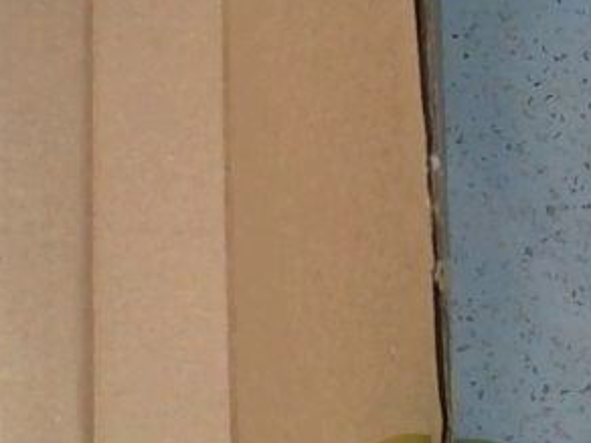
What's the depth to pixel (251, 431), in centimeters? 23.3 cm.
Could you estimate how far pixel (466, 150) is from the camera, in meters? 0.288 m.
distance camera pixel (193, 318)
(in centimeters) 26.5 cm.
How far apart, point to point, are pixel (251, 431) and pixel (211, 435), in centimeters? 3.3 cm.
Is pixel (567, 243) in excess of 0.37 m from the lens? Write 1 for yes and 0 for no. 0
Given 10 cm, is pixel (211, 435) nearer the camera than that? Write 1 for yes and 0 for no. 0
